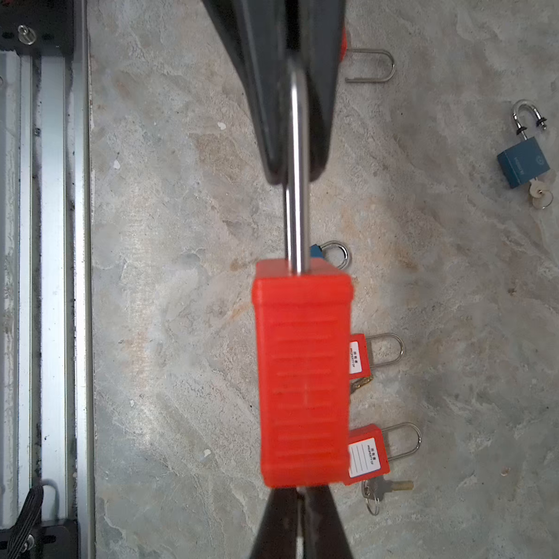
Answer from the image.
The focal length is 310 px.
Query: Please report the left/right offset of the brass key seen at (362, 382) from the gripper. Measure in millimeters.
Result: Right by 74 millimeters
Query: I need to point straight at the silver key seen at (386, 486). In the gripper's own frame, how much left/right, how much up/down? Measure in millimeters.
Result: Right by 97 millimeters, then down by 208 millimeters
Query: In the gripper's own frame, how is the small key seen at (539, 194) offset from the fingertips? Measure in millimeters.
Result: Right by 280 millimeters, then up by 29 millimeters, then forward by 298 millimeters
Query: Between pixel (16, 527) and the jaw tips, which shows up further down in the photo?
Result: Pixel (16, 527)
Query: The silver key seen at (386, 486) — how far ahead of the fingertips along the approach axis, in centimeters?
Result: About 14.0 centimeters
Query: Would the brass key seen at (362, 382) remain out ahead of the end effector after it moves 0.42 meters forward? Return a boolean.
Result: False
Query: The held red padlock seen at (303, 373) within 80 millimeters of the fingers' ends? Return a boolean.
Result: True
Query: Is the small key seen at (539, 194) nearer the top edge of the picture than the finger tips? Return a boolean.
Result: True
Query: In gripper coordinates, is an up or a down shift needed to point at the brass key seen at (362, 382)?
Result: Down
